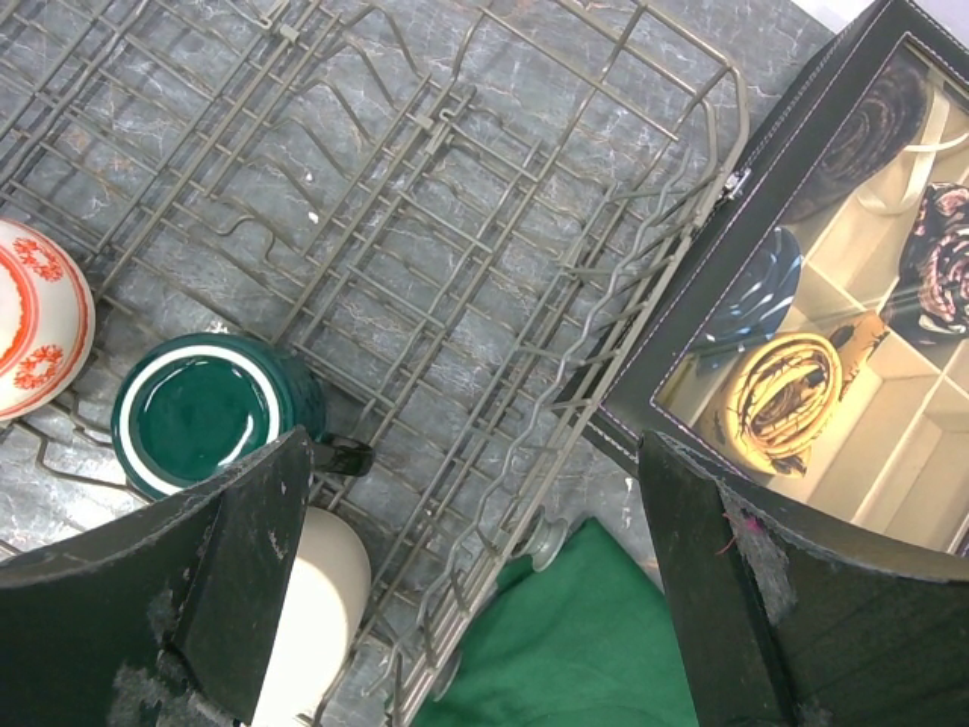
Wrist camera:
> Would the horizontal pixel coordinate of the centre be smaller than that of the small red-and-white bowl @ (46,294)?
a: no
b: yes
a
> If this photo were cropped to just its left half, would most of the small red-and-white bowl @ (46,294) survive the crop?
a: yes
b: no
a
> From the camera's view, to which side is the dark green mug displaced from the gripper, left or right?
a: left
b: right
a
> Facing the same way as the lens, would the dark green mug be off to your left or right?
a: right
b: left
b
